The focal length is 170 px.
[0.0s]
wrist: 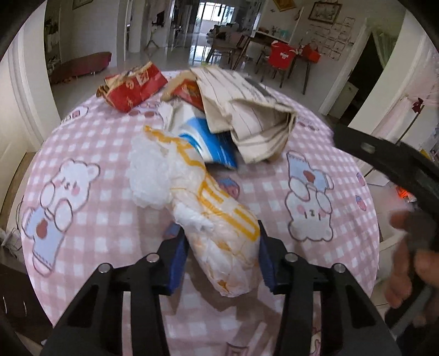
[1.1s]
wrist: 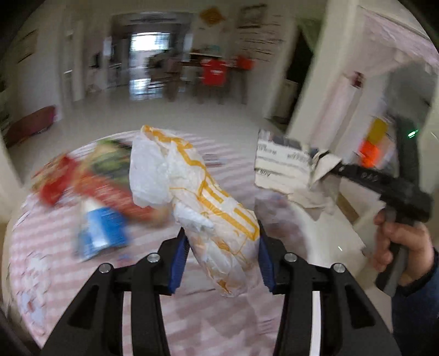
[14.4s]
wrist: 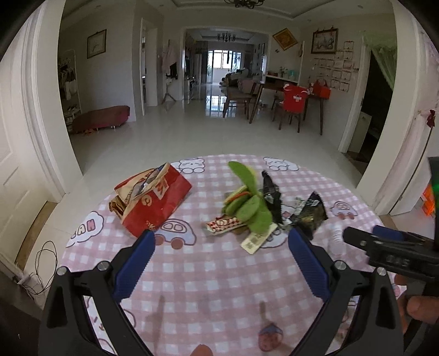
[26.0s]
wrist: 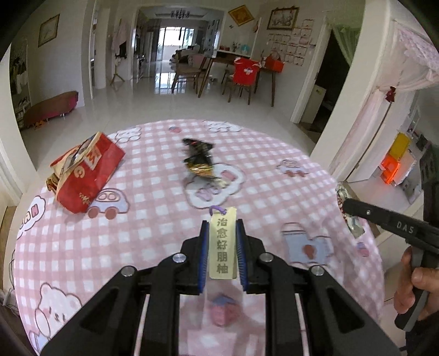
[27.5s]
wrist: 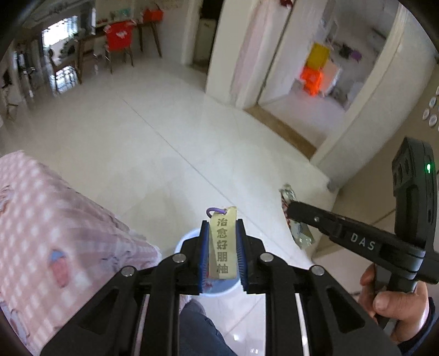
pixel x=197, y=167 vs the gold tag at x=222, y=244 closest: the gold tag at x=222, y=244
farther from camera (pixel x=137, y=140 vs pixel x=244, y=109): pixel x=244, y=109
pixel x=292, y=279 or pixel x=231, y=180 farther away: pixel x=231, y=180
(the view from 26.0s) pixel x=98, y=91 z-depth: 103.4 inches
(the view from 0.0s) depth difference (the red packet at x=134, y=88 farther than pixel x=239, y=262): 4.7 inches
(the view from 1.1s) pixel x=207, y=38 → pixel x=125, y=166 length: 186.6 inches
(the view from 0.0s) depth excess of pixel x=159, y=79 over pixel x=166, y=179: 5.8 inches
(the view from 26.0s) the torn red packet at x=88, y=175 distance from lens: 6.5 inches
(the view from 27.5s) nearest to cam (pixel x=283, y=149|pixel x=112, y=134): pixel x=112, y=134
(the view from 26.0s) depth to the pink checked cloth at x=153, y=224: 6.7 inches
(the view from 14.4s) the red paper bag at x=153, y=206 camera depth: 8.5 inches
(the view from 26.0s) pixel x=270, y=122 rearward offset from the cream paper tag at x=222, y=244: 89.2 inches
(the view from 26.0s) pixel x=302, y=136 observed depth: 89.5 inches
